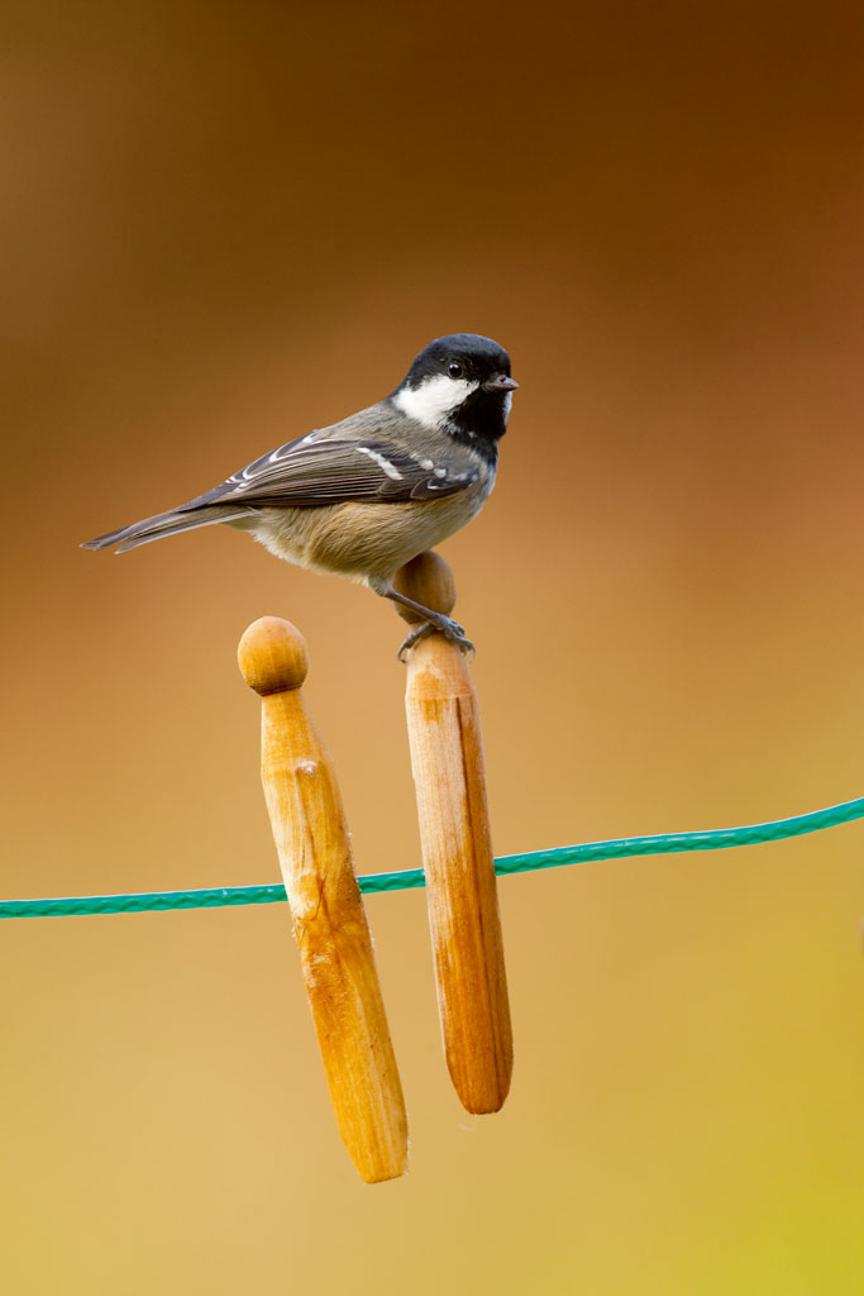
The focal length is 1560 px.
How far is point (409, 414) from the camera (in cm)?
34.1
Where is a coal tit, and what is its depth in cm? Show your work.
Pixel: (371, 477)
Opposite edges: (87, 547), (506, 411)
Apparent span = sqrt((506 - 87)**2 + (547 - 411)**2) = 441 px
True span ~ 9.3 cm
Distance from the camera = focal length * true span / apparent span = 1560 * 9.3 / 441 = 32.9 cm
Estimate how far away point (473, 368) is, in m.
0.333
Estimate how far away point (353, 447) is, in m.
0.335
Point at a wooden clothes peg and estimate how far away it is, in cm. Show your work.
Pixel: (324, 905)
Opposite edges: (262, 616), (386, 1177)
Apparent span = sqrt((386 - 262)**2 + (1177 - 616)**2) = 575 px
True span ~ 10.3 cm
Distance from the camera = focal length * true span / apparent span = 1560 * 10.3 / 575 = 27.9 cm
